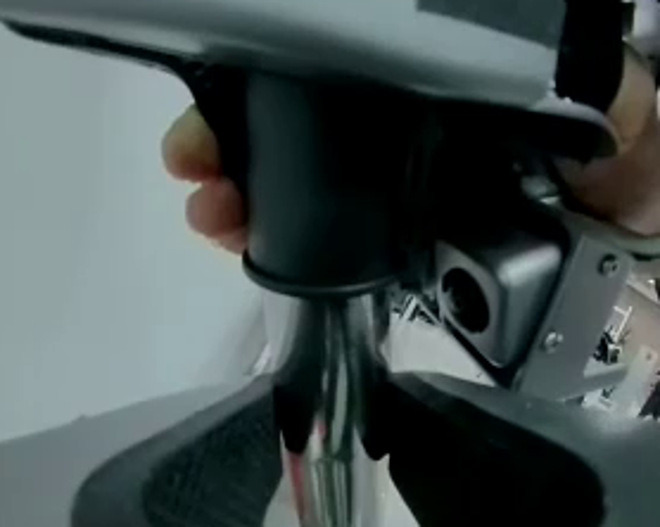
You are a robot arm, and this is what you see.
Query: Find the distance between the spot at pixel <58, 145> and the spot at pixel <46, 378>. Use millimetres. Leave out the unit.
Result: 237
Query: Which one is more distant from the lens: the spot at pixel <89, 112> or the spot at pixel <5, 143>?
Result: spot at pixel <89, 112>
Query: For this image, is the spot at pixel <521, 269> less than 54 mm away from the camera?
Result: No
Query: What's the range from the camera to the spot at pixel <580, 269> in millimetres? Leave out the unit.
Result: 94
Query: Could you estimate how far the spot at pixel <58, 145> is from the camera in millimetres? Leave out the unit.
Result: 203
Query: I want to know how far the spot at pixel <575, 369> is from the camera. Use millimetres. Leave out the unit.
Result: 106
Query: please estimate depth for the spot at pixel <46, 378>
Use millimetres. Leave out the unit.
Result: 300
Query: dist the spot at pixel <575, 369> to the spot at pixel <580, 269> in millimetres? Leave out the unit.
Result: 37
